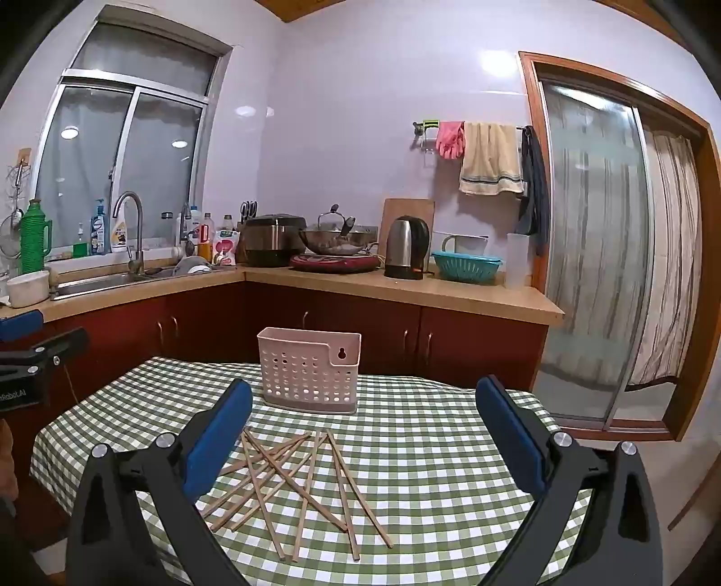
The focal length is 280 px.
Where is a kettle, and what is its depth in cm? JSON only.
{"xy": [409, 235], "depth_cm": 96.9}
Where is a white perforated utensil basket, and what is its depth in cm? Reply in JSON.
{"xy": [309, 369], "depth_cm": 47.3}
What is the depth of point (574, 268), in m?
1.192
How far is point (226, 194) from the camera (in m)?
1.485
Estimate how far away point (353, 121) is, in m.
1.327
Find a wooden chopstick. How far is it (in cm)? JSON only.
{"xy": [381, 532], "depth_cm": 24.1}
